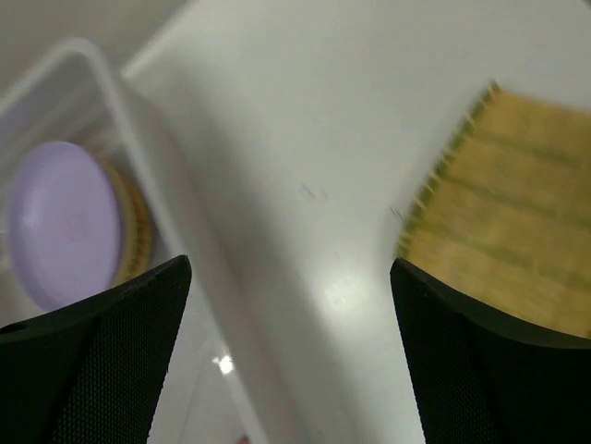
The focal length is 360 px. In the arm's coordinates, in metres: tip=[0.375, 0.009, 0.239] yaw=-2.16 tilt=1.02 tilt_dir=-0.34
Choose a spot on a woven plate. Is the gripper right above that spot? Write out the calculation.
Woven plate: pixel (497, 227)
Where the gripper would land: (383, 260)
Error right in the image ≈ 0.100 m
Error up in the image ≈ 0.029 m
Image right, in the arm's axes = (cos(yaw), sin(yaw)) = (cos(-2.16), sin(-2.16)) = (-0.556, -0.831)
Image up, in the arm's axes = (-sin(yaw), cos(yaw)) = (0.831, -0.556)
Move = error right × image right + error up × image up = 0.100 × (-0.556, -0.831) + 0.029 × (0.831, -0.556) = (-0.032, -0.099) m
Target = tip + move = (0.375, 0.009) + (-0.032, -0.099) = (0.343, -0.090) m
Length of the move = √((-0.032)² + (-0.099)²) = 0.104 m
Lined up (within 0.02 m)? 0.104 ≥ 0.02, so no
